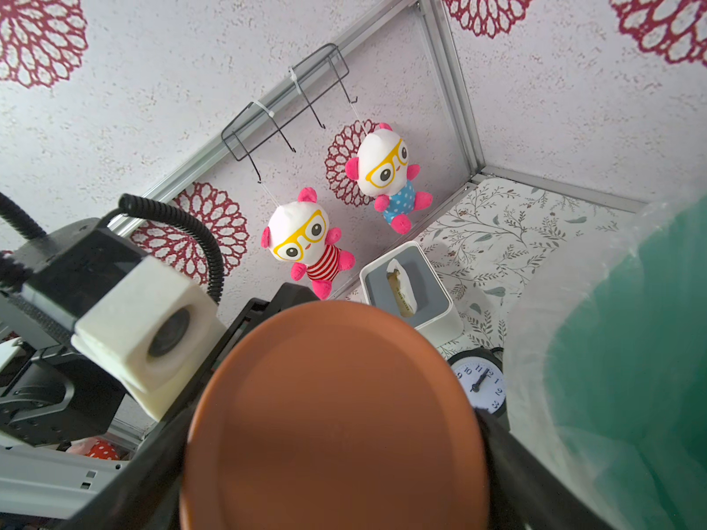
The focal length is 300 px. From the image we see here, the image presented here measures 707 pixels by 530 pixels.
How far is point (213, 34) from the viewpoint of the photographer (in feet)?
1.476

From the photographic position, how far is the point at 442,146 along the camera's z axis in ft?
2.278

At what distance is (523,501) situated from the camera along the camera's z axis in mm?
75

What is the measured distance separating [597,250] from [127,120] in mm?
607

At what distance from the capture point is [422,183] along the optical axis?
0.712 m

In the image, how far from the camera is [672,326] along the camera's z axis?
18.5cm

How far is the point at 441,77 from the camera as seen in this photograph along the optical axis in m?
0.622

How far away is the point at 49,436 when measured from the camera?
16.6 cm

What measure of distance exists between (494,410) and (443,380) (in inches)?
12.60

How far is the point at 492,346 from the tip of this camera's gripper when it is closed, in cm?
39.3

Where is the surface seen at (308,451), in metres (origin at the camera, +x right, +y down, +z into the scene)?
(-0.012, 0.044, 0.076)

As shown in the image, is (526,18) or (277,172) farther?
(277,172)

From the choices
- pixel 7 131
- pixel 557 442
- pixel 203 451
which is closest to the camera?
pixel 203 451

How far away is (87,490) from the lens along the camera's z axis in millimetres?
315

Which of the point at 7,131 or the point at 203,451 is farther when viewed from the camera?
the point at 7,131

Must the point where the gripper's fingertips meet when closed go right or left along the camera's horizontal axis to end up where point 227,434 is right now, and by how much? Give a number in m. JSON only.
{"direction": "left", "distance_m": 0.027}

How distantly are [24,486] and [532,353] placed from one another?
47.4 centimetres

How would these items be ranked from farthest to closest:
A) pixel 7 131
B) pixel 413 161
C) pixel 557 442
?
1. pixel 413 161
2. pixel 7 131
3. pixel 557 442

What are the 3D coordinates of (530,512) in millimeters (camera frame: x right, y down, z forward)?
(41, 54, 73)

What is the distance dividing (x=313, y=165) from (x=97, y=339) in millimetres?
555

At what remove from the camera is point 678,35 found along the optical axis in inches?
13.26

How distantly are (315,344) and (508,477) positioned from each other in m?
0.060

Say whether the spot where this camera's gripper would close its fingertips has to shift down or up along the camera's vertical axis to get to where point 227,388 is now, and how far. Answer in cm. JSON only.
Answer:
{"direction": "up", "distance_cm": 1.7}

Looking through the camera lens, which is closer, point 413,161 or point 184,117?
point 184,117

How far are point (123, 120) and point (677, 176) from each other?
812 millimetres

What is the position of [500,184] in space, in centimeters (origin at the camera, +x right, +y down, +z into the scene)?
(30.3, -15.7, 63.7)

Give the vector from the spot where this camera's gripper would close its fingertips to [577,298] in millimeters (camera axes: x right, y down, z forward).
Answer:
(114, -34, 57)
